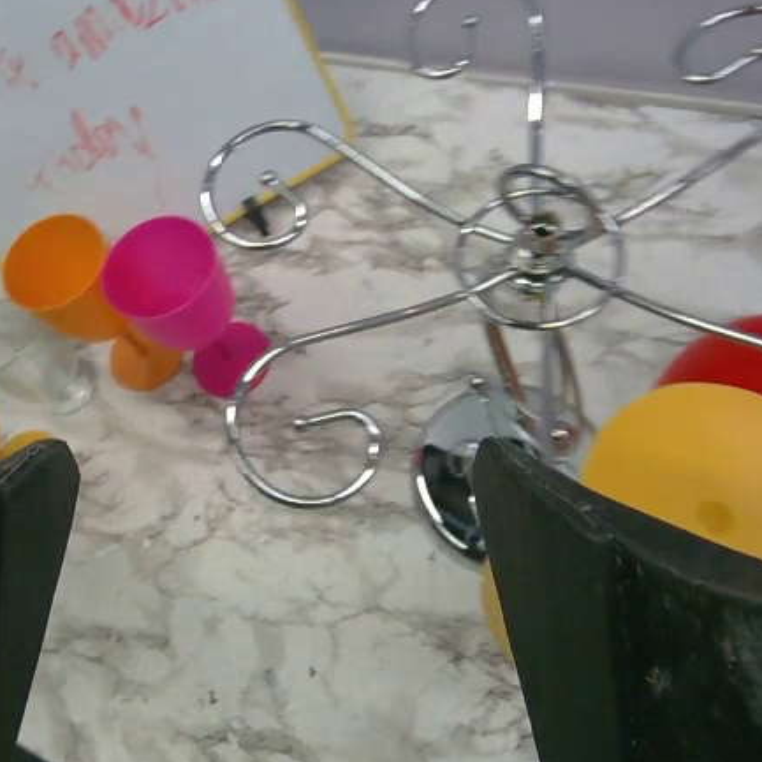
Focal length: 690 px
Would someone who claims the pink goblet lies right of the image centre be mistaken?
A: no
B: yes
B
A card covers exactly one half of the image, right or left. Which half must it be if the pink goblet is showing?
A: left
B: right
B
